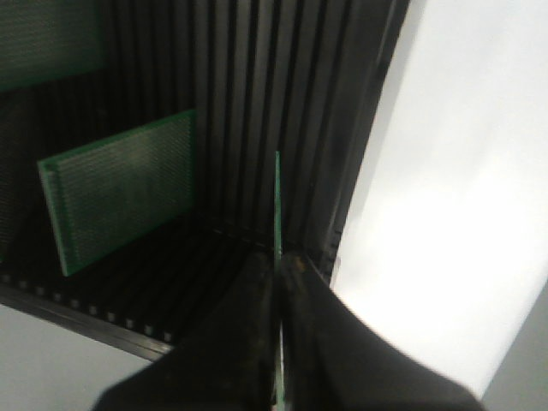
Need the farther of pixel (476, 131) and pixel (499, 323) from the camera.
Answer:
pixel (499, 323)
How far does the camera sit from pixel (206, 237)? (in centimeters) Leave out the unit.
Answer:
24.8
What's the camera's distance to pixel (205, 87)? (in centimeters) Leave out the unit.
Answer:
19.9
